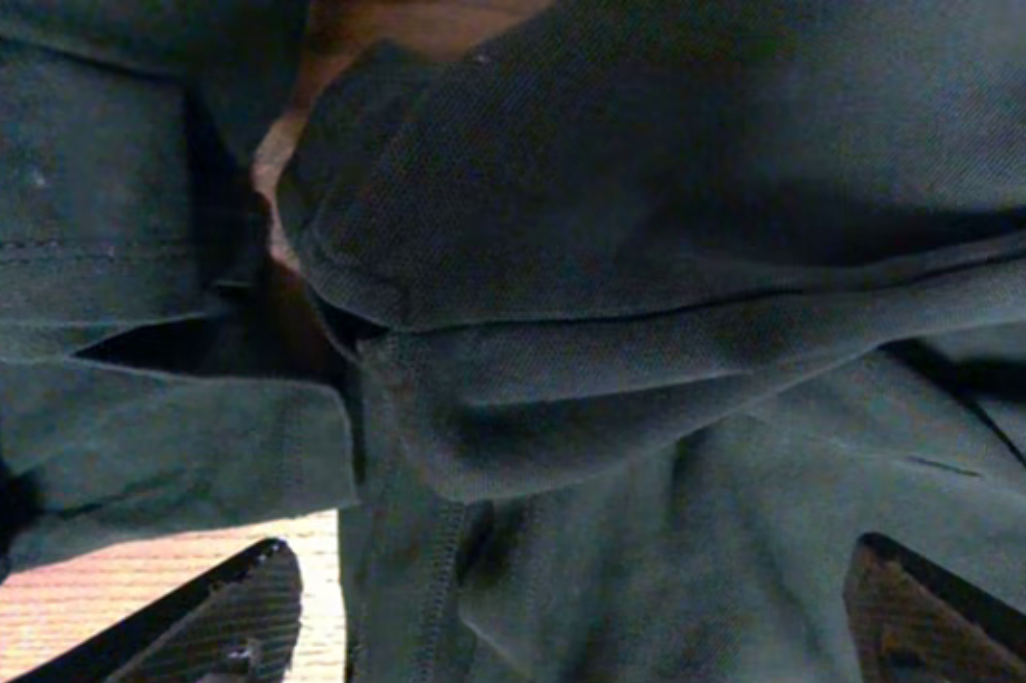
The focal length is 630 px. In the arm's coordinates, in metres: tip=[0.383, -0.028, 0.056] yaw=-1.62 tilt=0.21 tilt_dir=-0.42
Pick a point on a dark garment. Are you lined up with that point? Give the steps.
Dark garment: pixel (734, 249)
Going straight down, the gripper lands at: (544, 473)
Offset right in the picture ≈ 0.037 m
Offset up in the picture ≈ 0.044 m
Picture right, in the arm's axes = (cos(yaw), sin(yaw)) = (cos(-1.62), sin(-1.62)) = (-0.049, -0.999)
Picture up, in the arm's axes = (-sin(yaw), cos(yaw)) = (0.999, -0.049)
Move = offset right × picture right + offset up × picture up = 0.037 × (-0.049, -0.999) + 0.044 × (0.999, -0.049) = (0.042, -0.039) m
Target = tip + move = (0.383, -0.028) + (0.042, -0.039) = (0.425, -0.067) m
Distance to move = √(0.042² + (-0.039)²) = 0.057 m
Lined up (within 0.02 m)? 0.057 ≥ 0.02, so no
